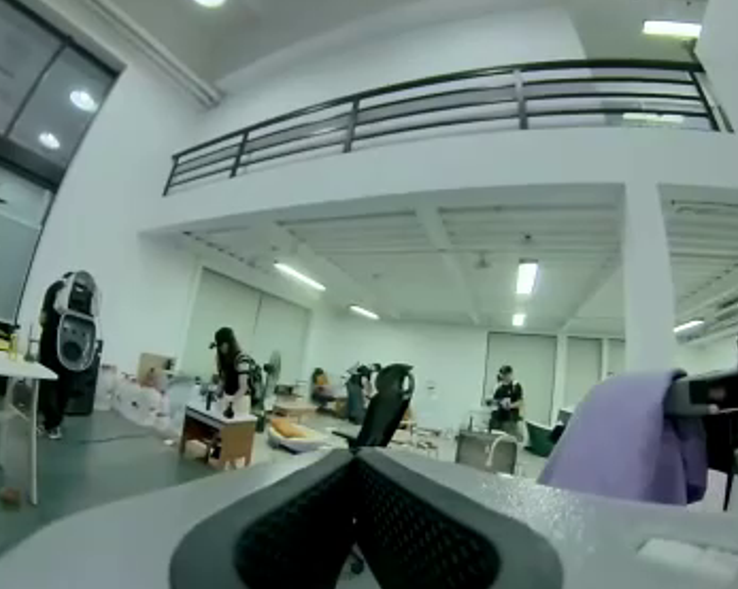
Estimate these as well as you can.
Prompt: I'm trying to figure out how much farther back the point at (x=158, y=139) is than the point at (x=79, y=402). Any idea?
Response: approximately 1.53 m

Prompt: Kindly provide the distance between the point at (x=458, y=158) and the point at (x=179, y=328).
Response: approximately 5.17 m

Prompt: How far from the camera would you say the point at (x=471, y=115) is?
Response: approximately 2.61 m

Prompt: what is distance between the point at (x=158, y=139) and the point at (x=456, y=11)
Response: approximately 4.86 m

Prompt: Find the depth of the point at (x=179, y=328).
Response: approximately 5.15 m

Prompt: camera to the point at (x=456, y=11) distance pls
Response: approximately 3.12 m

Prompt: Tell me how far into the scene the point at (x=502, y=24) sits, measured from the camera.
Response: approximately 2.88 m

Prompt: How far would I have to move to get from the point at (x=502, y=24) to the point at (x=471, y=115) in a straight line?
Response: approximately 1.62 m

